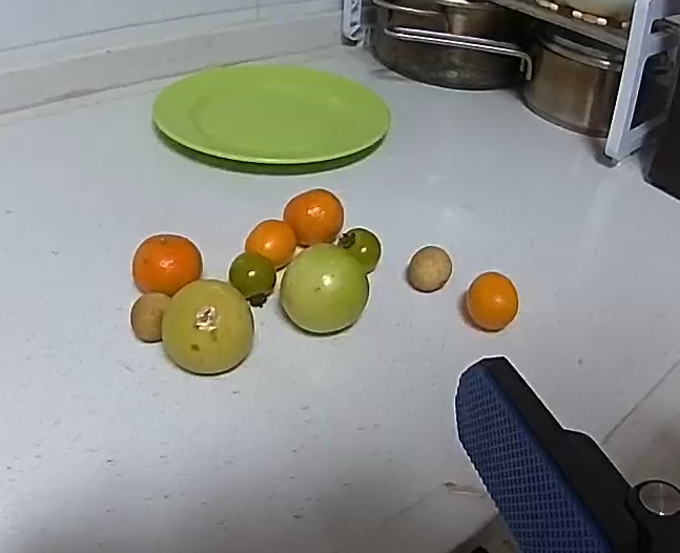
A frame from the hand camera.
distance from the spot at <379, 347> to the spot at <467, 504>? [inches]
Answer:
Approximately 4 inches.
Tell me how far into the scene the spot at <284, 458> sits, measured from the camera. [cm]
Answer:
Approximately 30 centimeters.
